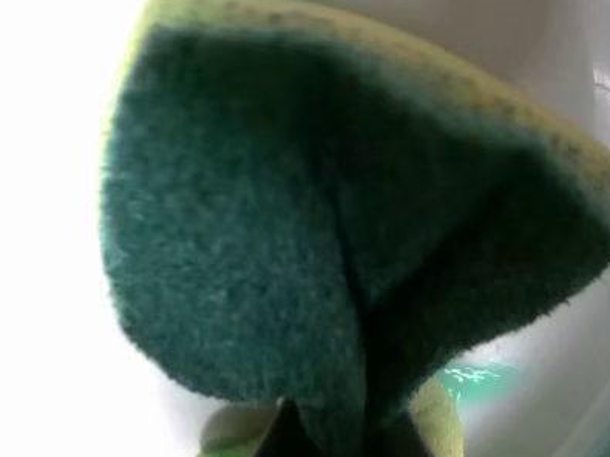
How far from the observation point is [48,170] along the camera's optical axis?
8.4 cm

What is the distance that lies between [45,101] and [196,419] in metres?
0.07

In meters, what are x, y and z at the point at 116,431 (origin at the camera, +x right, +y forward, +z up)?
(-0.039, 0.107, -0.042)

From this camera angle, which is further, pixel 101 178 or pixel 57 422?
pixel 57 422

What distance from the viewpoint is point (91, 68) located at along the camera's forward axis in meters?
0.08

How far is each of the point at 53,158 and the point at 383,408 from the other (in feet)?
0.21

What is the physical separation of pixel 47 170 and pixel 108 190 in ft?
0.04

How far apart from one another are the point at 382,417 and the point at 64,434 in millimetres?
69

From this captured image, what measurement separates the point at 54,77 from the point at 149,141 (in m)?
0.02

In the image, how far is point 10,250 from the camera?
0.09 metres

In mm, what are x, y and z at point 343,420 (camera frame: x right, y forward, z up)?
(6, 73, -28)

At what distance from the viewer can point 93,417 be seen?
0.10 metres

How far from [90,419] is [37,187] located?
49 mm

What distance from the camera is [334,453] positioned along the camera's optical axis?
6.7cm

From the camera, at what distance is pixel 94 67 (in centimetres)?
7.8

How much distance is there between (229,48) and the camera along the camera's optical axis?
77 mm

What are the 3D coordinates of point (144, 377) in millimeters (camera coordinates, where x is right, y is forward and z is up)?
(-32, 103, -30)

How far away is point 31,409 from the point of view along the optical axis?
100mm

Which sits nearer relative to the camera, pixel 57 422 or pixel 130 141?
pixel 130 141

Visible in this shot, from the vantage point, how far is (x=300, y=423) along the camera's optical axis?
73 mm
